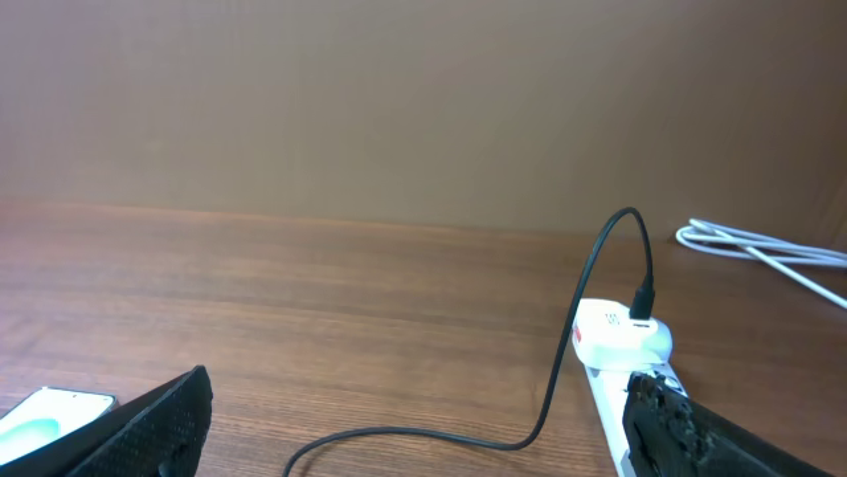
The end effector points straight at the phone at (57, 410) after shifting 26.3 cm left and 17.0 cm down.
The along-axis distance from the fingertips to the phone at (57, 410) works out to 15.4 cm.
